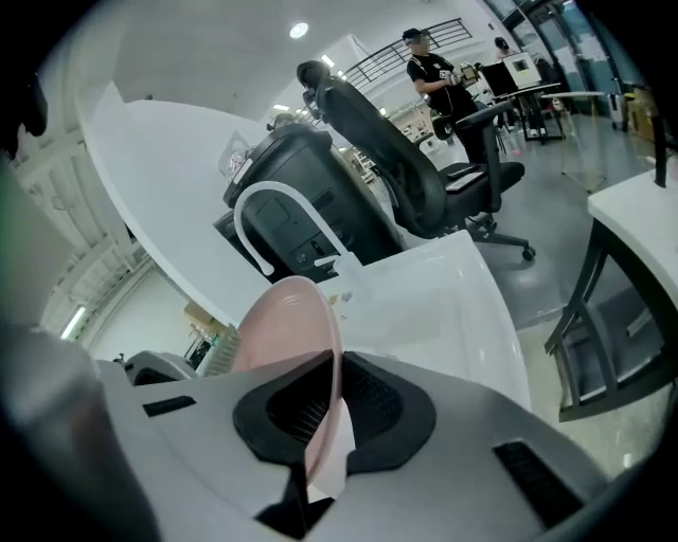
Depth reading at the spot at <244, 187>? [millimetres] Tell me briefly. Its depth is about 597 millimeters.
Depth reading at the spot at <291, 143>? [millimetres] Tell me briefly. Its depth is about 505 millimeters.
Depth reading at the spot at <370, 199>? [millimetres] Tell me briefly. Its depth is about 717 millimeters.
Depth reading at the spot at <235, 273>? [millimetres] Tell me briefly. Its depth is about 591 millimeters.
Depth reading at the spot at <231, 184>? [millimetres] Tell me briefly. Its depth is about 548 millimeters.
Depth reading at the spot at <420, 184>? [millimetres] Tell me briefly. Its depth is about 502 millimeters.
